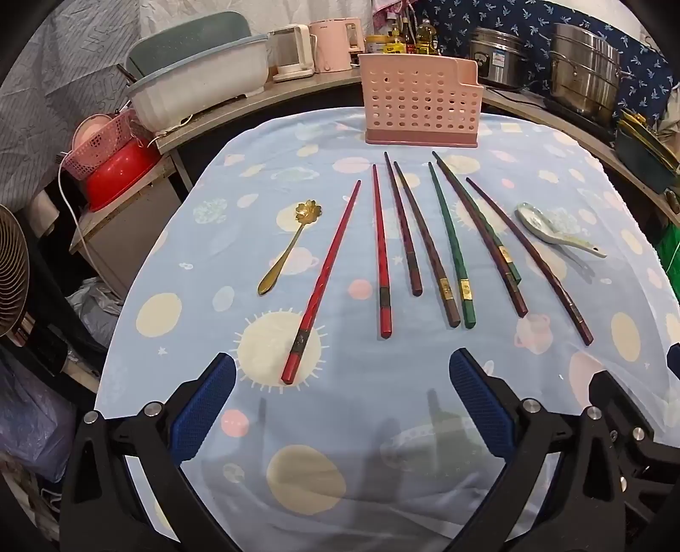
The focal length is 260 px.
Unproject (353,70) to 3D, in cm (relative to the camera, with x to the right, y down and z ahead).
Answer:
(4.8, -75.8, 74.7)

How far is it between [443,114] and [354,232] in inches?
9.93

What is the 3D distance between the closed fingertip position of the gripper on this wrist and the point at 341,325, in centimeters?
5.6

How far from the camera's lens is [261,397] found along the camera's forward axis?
0.509ft

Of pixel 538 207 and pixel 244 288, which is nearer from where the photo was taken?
pixel 244 288

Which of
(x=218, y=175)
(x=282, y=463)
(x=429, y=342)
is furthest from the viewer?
(x=218, y=175)

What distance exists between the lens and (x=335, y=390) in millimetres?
156

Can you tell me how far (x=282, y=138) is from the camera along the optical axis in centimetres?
41.1

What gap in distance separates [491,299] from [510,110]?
0.672 metres

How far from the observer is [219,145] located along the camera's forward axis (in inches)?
21.36

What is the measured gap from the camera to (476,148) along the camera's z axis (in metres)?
0.336

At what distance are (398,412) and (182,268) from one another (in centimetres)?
24.7

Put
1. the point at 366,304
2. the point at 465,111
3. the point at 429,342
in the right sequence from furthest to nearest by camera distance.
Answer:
1. the point at 465,111
2. the point at 366,304
3. the point at 429,342

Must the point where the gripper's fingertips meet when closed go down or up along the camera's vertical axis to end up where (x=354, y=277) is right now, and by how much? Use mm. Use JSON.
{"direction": "up", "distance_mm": 33}

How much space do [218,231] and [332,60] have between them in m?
0.862

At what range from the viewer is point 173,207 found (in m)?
0.560

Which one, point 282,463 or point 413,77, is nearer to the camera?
point 282,463

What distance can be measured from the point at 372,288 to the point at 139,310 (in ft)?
0.774

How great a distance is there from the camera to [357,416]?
0.143m

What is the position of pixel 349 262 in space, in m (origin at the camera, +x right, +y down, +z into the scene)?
(0.008, -0.011, 0.223)

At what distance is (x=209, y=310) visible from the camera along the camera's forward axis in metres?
0.206

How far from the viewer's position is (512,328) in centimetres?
16.3

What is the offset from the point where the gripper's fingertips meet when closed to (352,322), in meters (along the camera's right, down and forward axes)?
(0.009, -0.001, 0.057)

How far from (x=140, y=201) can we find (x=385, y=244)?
61.3cm

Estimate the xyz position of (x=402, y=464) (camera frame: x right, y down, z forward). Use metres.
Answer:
(0.036, 0.109, 0.120)

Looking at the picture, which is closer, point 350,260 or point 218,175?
point 350,260

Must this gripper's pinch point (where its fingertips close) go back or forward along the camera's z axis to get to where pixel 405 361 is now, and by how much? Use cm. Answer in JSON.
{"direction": "forward", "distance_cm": 3.2}
